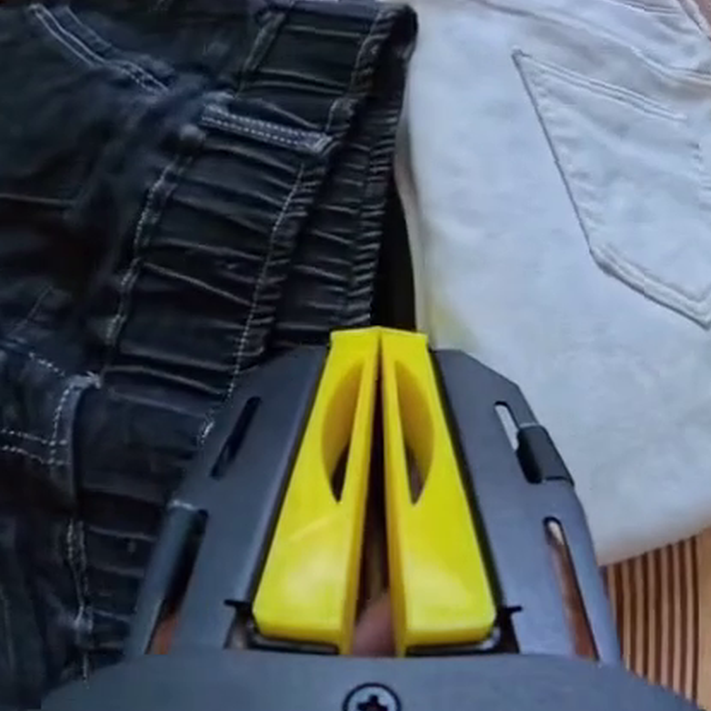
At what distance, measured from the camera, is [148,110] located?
0.241 m

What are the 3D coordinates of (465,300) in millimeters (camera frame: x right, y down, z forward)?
(43, -21, 183)

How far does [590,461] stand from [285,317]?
14.8cm

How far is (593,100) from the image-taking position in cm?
25.1

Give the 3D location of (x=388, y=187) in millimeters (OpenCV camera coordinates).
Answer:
(17, -89, 246)

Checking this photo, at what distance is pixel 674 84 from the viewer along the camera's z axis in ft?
0.959

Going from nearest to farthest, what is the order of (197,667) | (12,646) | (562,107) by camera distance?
(197,667)
(12,646)
(562,107)

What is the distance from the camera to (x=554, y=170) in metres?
0.219

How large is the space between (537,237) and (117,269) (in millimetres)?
194

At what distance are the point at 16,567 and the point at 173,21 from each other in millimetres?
346

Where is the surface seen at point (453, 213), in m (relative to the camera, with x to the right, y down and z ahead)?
(0.042, -0.060, 0.196)

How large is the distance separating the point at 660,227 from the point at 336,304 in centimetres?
18.5

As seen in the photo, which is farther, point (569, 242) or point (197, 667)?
point (569, 242)

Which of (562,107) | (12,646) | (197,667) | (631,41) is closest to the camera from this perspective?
(197,667)

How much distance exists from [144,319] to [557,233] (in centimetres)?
19.3

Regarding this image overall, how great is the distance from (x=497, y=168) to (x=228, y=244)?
5.23 inches

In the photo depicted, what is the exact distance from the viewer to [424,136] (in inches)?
8.23

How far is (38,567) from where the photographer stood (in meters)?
0.173

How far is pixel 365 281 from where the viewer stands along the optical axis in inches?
9.29

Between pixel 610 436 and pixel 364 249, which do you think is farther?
pixel 364 249

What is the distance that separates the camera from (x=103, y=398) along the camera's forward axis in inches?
7.41

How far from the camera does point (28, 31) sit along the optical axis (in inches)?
10.38
